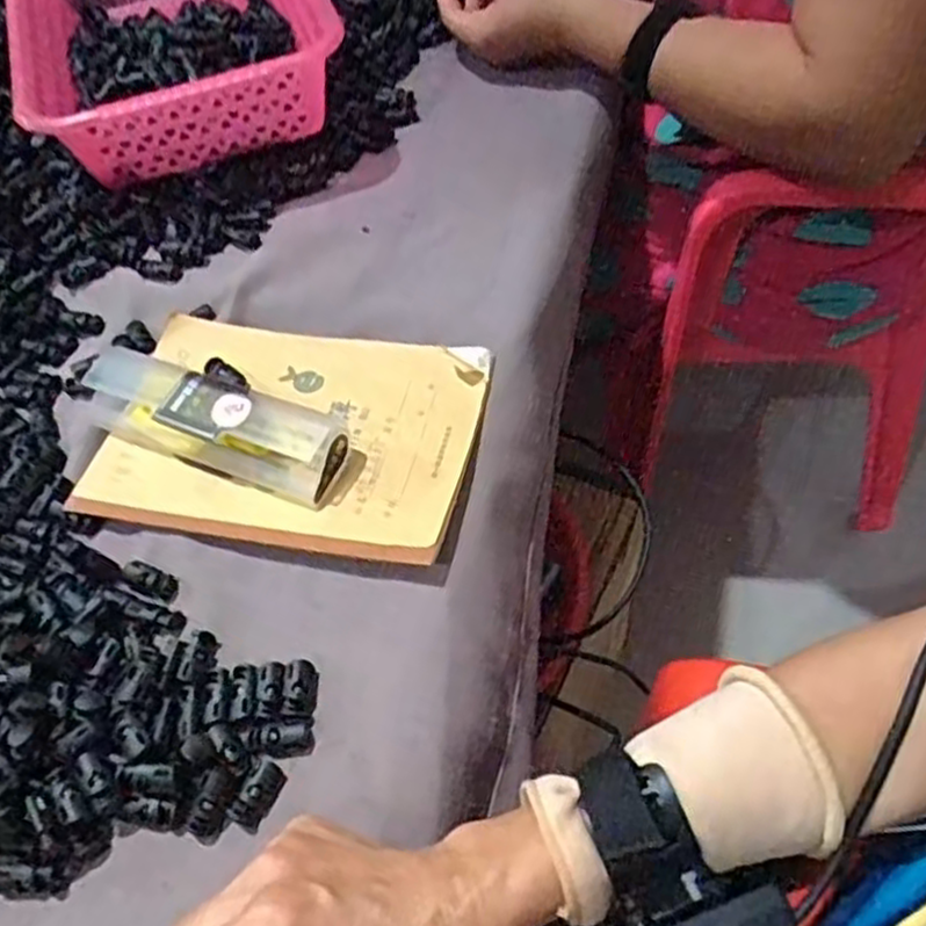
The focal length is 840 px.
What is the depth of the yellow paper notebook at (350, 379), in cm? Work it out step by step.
Endpoints: (101, 443), (461, 491)
True size ≈ 20.5 cm
Apparent size = √((461 - 101)² + (491 - 443)²) = 363 px
Distance = focal length × true size / apparent size = 840 × 20.5 / 363 = 47.4 cm
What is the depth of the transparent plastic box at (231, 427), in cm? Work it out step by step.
Endpoints: (85, 370), (343, 465)
True size ≈ 15.2 cm
Apparent size = √((343 - 85)² + (465 - 370)²) = 275 px
Distance = focal length × true size / apparent size = 840 × 15.2 / 275 = 46.4 cm
